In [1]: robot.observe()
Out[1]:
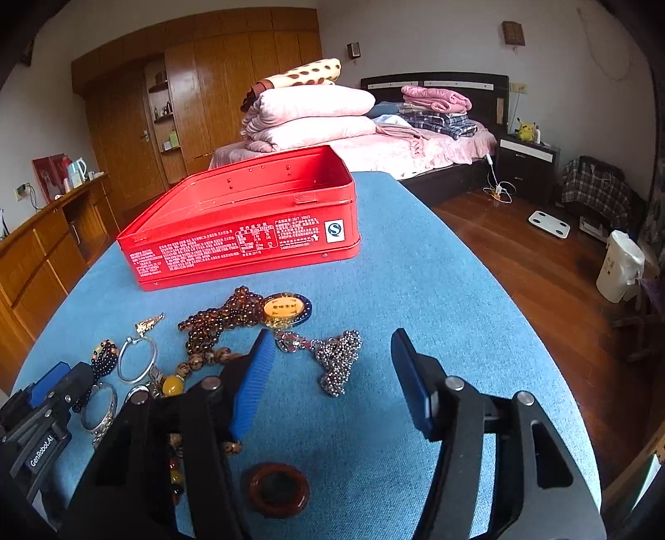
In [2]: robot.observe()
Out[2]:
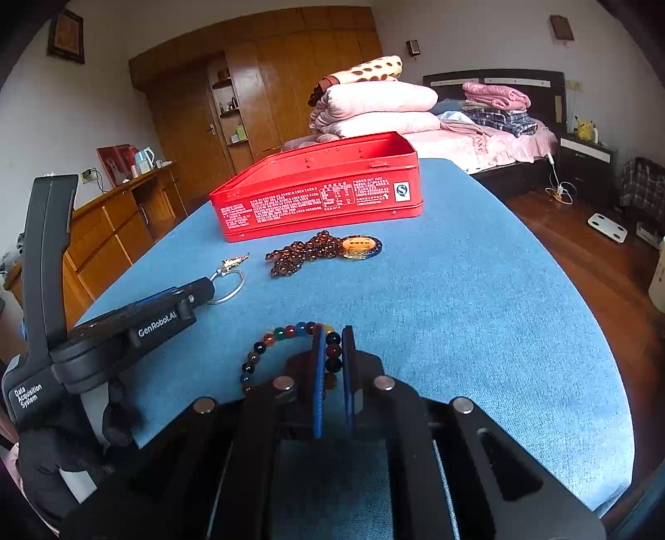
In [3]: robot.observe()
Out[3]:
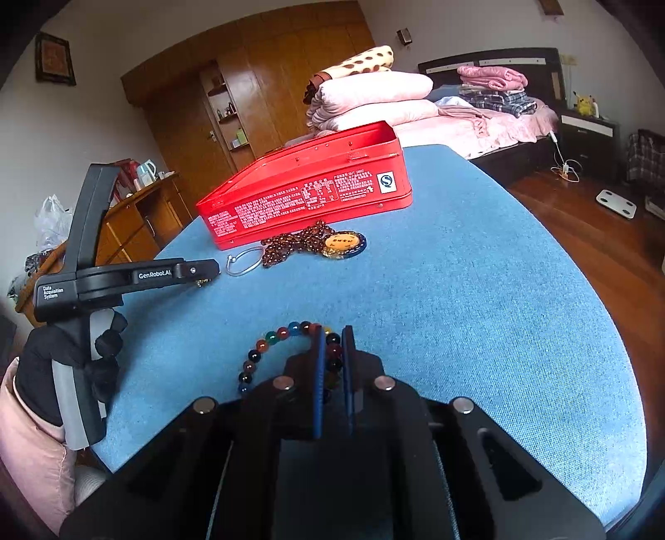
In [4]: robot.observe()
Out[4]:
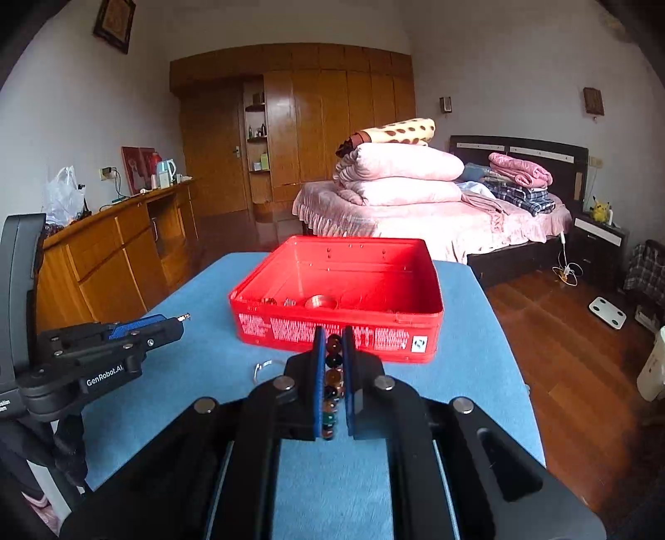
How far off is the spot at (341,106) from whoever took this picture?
approximately 307.0 cm
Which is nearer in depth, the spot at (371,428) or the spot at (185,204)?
the spot at (371,428)
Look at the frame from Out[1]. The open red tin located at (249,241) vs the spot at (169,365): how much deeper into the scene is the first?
approximately 6.1 cm
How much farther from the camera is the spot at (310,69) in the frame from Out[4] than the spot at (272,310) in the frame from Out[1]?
253.7 cm
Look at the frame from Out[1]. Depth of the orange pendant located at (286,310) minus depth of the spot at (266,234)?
approximately -3.1 cm
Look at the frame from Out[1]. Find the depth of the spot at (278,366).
approximately 14.7 cm
